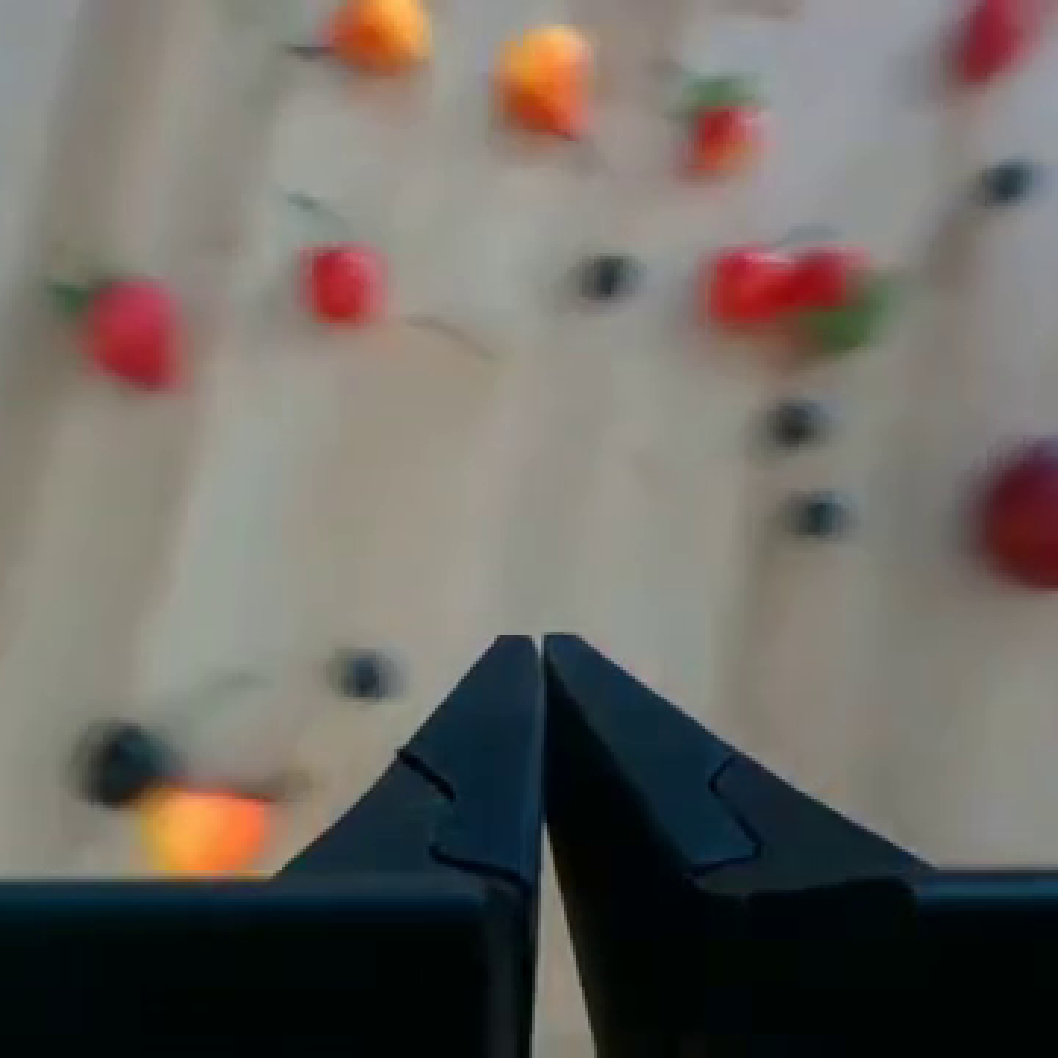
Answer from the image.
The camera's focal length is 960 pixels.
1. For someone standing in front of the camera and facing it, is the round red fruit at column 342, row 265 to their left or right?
right
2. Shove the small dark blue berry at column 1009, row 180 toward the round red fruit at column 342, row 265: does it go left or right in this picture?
left
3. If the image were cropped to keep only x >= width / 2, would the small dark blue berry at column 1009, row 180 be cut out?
no
